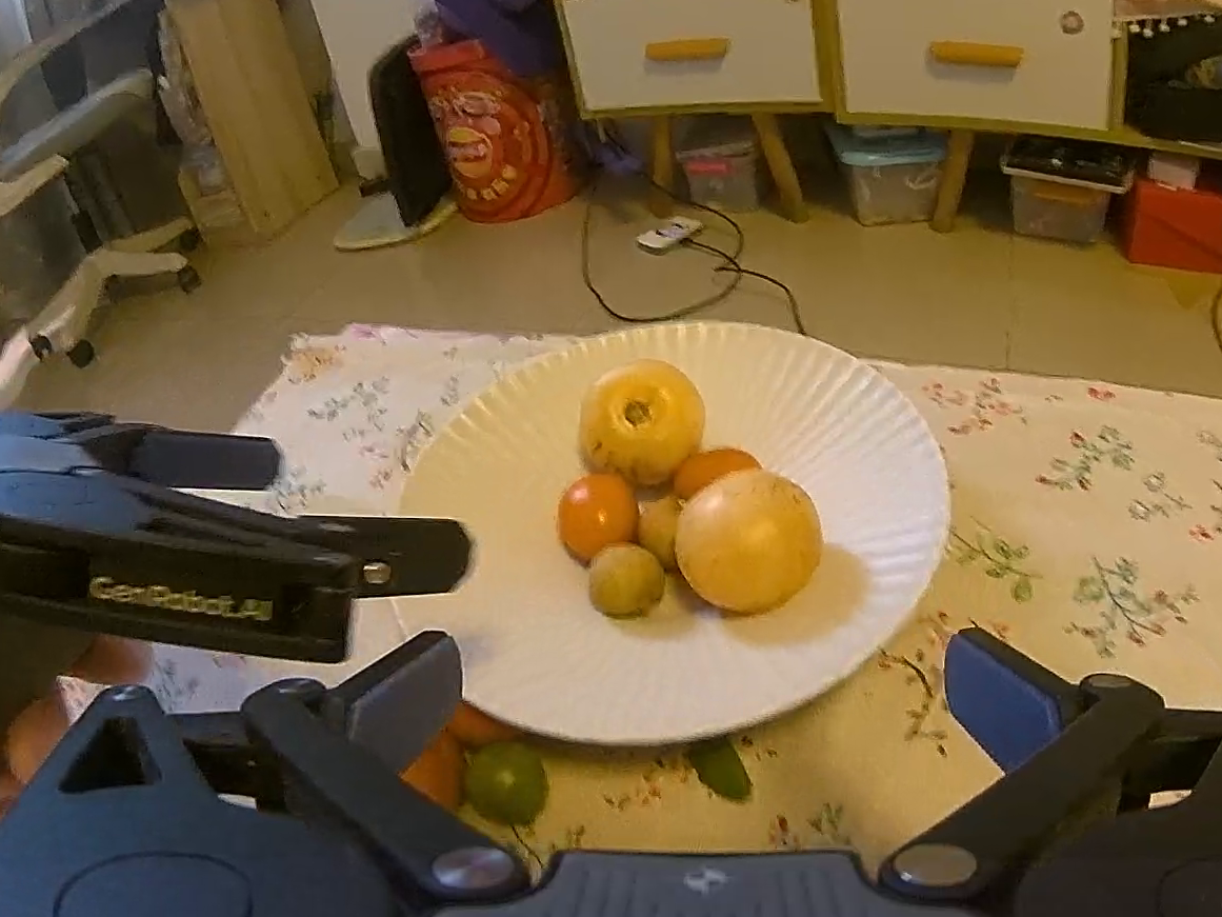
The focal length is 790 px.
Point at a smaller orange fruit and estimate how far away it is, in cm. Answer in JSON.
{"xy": [595, 513], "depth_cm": 29.4}
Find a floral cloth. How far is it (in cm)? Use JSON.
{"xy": [1197, 546], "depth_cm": 26.7}
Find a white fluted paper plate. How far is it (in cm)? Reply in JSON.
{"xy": [677, 674], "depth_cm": 24.5}
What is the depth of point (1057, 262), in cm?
99.6
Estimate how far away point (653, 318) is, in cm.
102.1
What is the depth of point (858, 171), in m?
1.064
